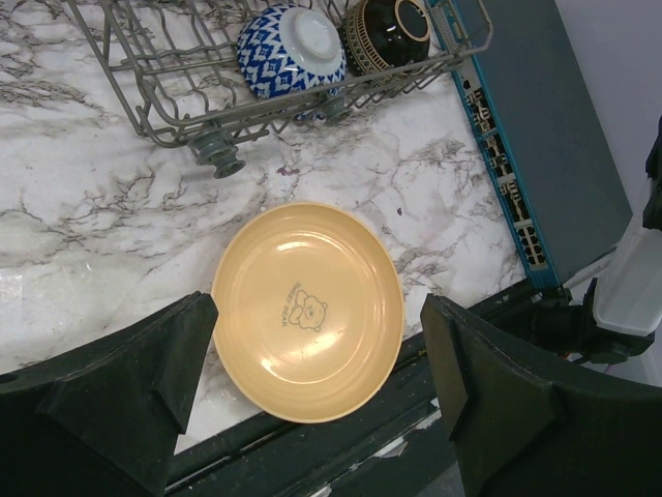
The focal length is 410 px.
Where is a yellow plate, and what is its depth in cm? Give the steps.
Location: (306, 292)
Endpoints: (308, 203), (308, 421)
Span in the image = 421 − 203 = 218 px
Actual span ≈ 19.7 cm
Depth = focal length × actual span ÷ span in the image = 410 × 19.7 ÷ 218 = 37.1 cm
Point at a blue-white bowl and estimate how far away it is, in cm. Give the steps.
Location: (291, 51)
Endpoints: (238, 60), (337, 35)
Span in the image = √((337 − 238)² + (60 − 35)²) = 102 px
Actual span ≈ 9.9 cm
Depth = focal length × actual span ÷ span in the image = 410 × 9.9 ÷ 102 = 39.8 cm
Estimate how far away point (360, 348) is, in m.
0.408
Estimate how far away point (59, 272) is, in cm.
29.7
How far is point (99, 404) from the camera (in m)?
0.079
